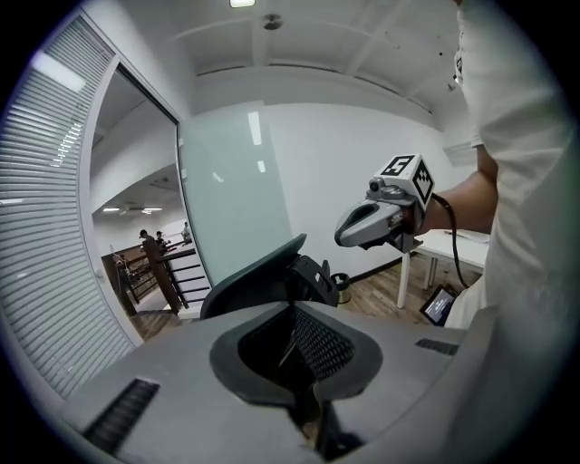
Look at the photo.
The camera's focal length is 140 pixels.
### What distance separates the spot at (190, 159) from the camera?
about 1.18 m

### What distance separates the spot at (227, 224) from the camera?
about 1.40 m

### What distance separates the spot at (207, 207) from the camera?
about 1.32 m

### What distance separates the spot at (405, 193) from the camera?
about 0.17 m

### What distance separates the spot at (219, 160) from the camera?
about 1.26 m

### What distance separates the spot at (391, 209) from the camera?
about 0.17 m

